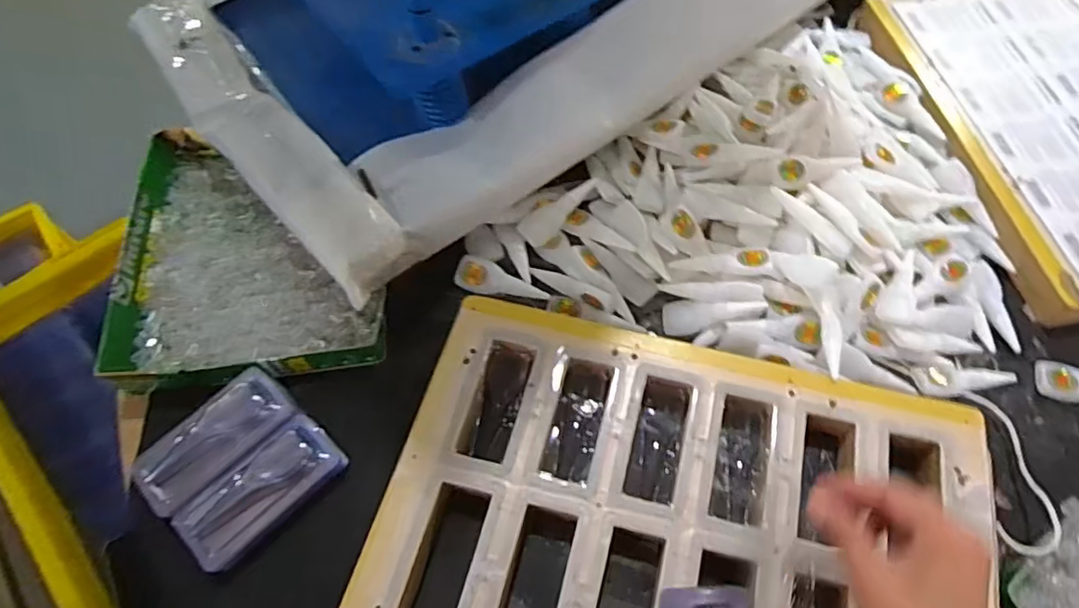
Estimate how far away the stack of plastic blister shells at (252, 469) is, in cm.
44.9
